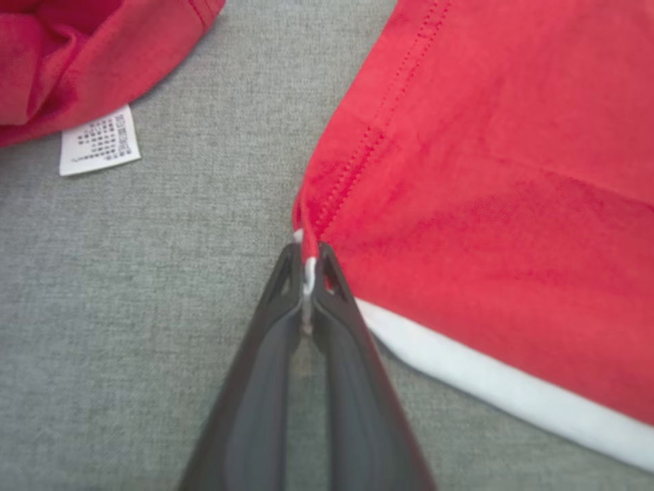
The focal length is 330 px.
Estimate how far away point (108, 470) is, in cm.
8.5
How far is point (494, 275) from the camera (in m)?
0.097
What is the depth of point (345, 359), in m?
0.068
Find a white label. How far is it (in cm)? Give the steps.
Location: (97, 145)
Edges: (61, 151), (135, 131)
Size in the image = sqrt((135 - 61)^2 + (151 - 131)^2) = 77 px
Physical size ≈ 2.6 cm
Depth = focal length * physical size / size in the image = 330 * 2.6 / 77 = 11.1 cm
